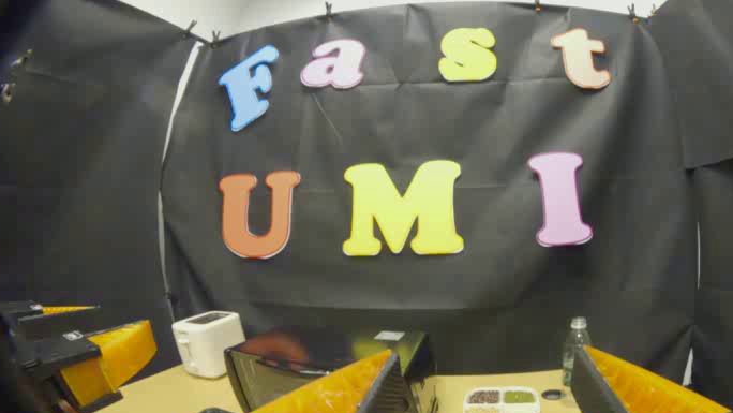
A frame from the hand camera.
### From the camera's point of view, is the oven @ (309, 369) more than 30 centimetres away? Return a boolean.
true

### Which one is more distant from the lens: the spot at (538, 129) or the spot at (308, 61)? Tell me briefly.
The spot at (308, 61) is farther.

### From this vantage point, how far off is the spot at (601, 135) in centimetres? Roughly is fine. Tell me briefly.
The camera is 85 centimetres from the spot at (601, 135).

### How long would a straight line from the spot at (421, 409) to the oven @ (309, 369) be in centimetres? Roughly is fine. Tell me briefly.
Estimated: 19 centimetres.

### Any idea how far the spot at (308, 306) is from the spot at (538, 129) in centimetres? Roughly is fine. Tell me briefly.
Close to 95 centimetres.

